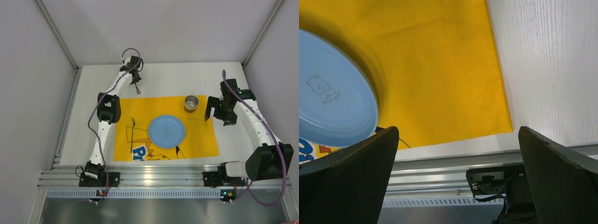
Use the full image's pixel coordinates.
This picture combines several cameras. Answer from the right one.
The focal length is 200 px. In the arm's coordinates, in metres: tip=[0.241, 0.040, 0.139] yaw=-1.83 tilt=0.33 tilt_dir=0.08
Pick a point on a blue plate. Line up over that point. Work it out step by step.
Blue plate: pixel (328, 100)
Where the gripper would land: (470, 64)
Offset right in the image ≈ -0.218 m
Offset up in the image ≈ -0.070 m
Image right, in the arm's axes = (cos(yaw), sin(yaw)) = (cos(-1.83), sin(-1.83)) = (-0.256, -0.967)
Image up, in the arm's axes = (-sin(yaw), cos(yaw)) = (0.967, -0.256)
Move = offset right * image right + offset up * image up = -0.218 * (-0.256, -0.967) + (-0.070) * (0.967, -0.256) = (-0.012, 0.229) m
Target = tip + move = (0.241, 0.040) + (-0.012, 0.229) = (0.229, 0.269) m
Length of the move = sqrt((-0.012)^2 + 0.229^2) = 0.229 m
Already lined up (within 0.02 m)? 0.229 >= 0.02, so no
